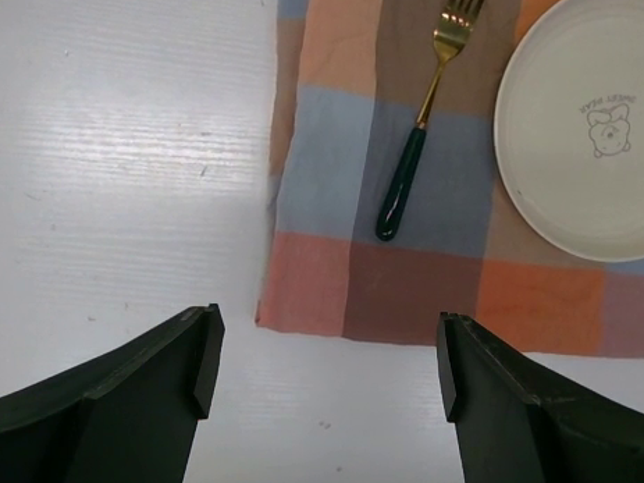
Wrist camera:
Seen from the camera, of the spot at 171,60 and the spot at 532,387 the further one is the spot at 171,60.
The z-distance from the camera to the spot at 347,213 is 394 mm.
From the spot at 117,106 to the spot at 347,213 it is 172 mm.
The distance between the lens and the spot at 239,60 is 378 mm.
